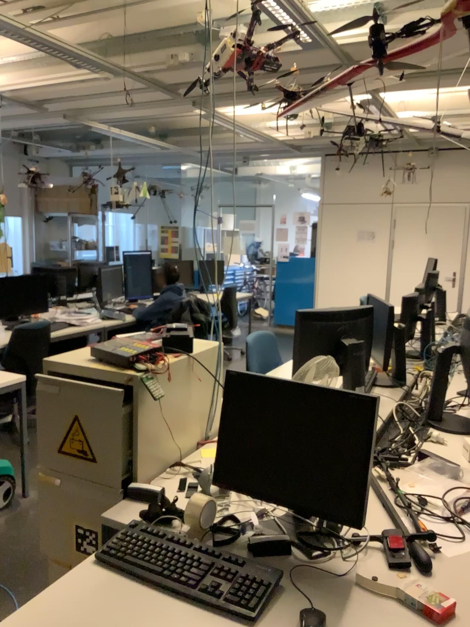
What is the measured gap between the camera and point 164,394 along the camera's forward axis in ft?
6.08

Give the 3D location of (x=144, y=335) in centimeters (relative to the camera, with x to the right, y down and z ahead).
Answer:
(-34, 11, 196)

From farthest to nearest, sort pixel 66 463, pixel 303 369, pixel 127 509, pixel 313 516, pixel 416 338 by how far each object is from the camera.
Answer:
pixel 416 338 > pixel 303 369 > pixel 66 463 > pixel 127 509 > pixel 313 516

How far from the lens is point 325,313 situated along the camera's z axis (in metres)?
2.58

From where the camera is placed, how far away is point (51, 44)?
3.52 meters

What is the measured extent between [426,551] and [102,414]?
104cm

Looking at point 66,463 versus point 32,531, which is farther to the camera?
point 32,531

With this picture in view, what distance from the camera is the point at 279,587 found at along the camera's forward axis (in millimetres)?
1244

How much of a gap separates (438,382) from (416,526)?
1085 mm

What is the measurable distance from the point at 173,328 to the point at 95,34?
313 cm

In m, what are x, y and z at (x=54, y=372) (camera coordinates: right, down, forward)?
(-0.64, 0.23, 1.85)

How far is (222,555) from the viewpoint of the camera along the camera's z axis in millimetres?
1304

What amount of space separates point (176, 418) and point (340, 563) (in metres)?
0.83

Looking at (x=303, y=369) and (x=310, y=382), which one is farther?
(x=303, y=369)

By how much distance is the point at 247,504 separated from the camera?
160cm

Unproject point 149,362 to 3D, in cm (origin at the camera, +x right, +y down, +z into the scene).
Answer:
(-29, 19, 182)

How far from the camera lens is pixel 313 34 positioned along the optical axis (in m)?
1.38

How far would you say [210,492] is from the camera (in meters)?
1.68

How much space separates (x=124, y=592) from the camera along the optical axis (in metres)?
1.22

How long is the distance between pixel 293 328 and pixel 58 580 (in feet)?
5.16

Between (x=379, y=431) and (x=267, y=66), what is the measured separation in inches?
68.7

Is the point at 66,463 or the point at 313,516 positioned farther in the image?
the point at 66,463

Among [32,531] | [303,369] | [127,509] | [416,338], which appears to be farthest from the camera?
[416,338]
